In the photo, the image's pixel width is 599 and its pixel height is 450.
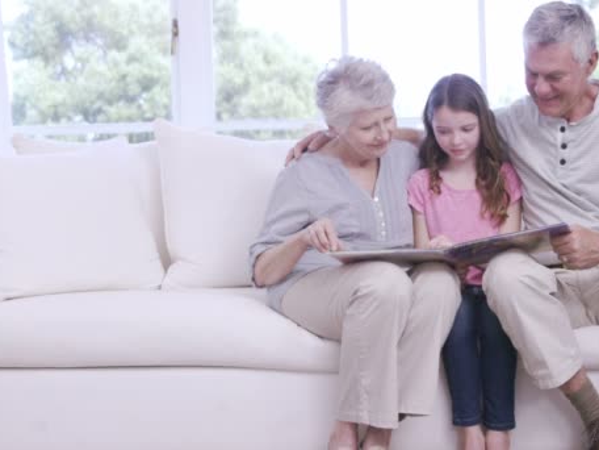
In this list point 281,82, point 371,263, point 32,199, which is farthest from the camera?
point 281,82

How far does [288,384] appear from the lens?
2.31 m

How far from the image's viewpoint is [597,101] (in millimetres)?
2487

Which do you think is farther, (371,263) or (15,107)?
(15,107)

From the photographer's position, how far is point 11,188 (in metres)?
2.71

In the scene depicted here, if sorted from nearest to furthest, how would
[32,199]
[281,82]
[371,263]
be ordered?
[371,263]
[32,199]
[281,82]

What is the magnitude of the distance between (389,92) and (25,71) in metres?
2.21

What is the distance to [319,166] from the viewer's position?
8.28 ft

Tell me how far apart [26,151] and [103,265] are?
50 cm

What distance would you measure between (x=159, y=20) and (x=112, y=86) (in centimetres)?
33

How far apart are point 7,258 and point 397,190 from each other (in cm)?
101

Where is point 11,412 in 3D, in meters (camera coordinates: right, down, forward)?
(-0.66, 0.43, 2.36)

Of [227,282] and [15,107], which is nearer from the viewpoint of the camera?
[227,282]

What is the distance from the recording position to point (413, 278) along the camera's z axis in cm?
231

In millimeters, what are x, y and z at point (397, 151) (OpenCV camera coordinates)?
(247, -184, 2586)

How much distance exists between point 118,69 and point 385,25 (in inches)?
42.6

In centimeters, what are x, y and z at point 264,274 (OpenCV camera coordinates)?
(-8, 12, 244)

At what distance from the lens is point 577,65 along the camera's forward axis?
2423 millimetres

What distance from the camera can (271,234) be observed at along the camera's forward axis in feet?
8.06

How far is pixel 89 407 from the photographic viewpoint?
2.35 meters

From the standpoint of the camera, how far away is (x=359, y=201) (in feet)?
8.13

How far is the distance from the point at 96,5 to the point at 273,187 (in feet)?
6.24

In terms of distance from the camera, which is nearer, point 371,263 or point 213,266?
point 371,263
